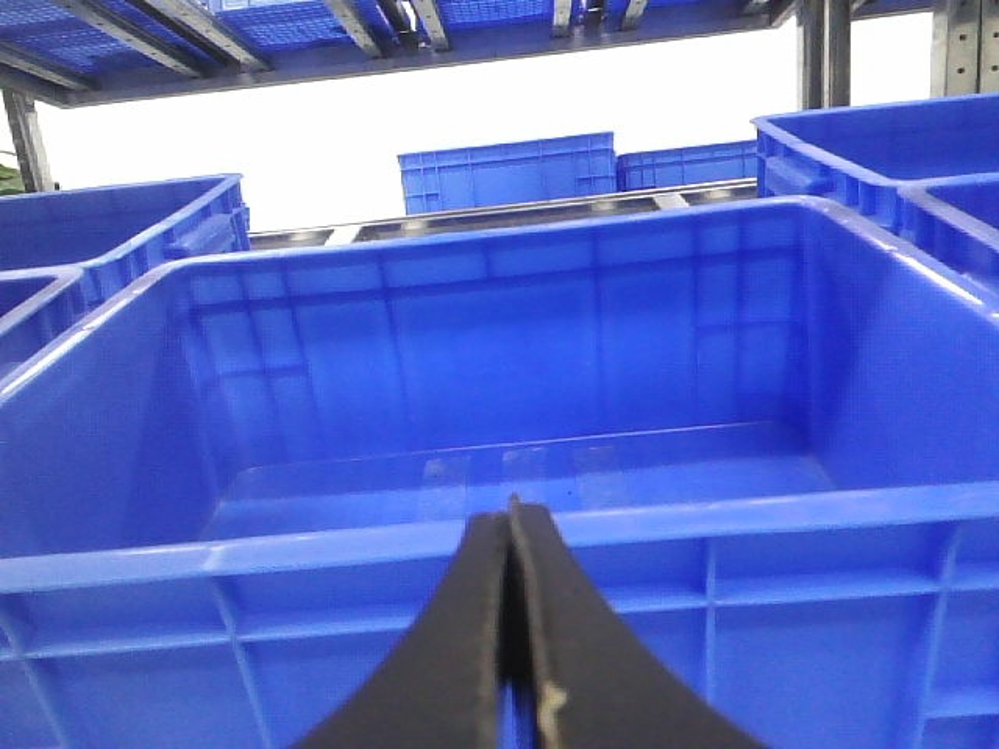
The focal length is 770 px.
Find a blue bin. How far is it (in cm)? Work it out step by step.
Position in the image: (556, 167)
Opposite edges: (403, 185), (614, 162)
Span in pixels = sqrt((614 - 403)**2 + (185 - 162)**2) = 212 px
Actual span ~ 43.3 cm
Depth = focal length * actual span / span in pixels = 770 * 43.3 / 212 = 157.3 cm
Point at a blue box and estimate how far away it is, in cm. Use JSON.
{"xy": [899, 133], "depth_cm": 80.0}
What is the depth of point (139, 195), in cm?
82.0
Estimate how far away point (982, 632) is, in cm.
22.5
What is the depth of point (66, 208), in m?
0.83
